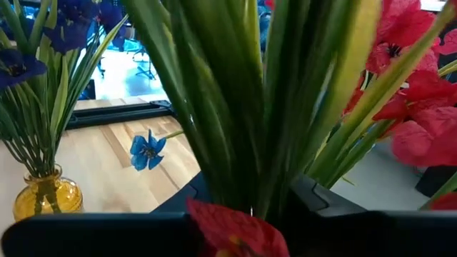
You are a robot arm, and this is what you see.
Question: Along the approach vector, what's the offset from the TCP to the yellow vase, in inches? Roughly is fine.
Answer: About 5 inches along the axis.

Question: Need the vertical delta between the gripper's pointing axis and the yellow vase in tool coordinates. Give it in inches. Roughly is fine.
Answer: Go 4 inches down.

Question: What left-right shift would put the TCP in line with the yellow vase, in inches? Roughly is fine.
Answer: About 8 inches to the left, I think.

